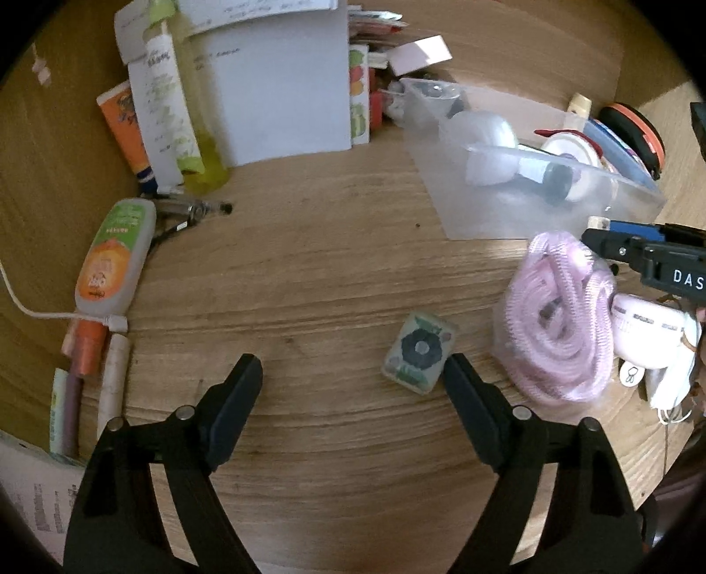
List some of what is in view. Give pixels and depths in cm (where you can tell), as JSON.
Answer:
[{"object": "wooden desk", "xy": [309, 274], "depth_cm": 16.0}, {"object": "pink rope coil", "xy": [556, 322]}, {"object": "small green packet", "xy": [419, 351], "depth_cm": 11.6}]

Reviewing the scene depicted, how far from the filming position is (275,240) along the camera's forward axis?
0.583ft

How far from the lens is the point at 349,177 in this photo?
0.720 ft

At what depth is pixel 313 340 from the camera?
0.443 feet

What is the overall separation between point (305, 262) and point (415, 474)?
132 mm

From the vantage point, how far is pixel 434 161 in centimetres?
17.2

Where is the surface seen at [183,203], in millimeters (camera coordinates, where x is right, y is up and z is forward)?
(-145, 71, 193)

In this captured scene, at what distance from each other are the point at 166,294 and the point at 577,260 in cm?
26.7

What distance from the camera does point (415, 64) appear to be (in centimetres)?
21.6

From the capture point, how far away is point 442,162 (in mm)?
156

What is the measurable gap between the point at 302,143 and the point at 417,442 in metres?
0.26

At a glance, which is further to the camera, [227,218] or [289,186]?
[289,186]

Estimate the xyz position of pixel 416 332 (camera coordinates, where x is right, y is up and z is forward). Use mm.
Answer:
(29, -22, 121)

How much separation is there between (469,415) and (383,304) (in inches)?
3.10

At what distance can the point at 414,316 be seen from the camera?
12.6cm

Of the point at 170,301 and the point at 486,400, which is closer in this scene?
the point at 486,400

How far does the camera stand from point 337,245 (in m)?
0.17

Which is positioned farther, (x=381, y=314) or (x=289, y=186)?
(x=289, y=186)
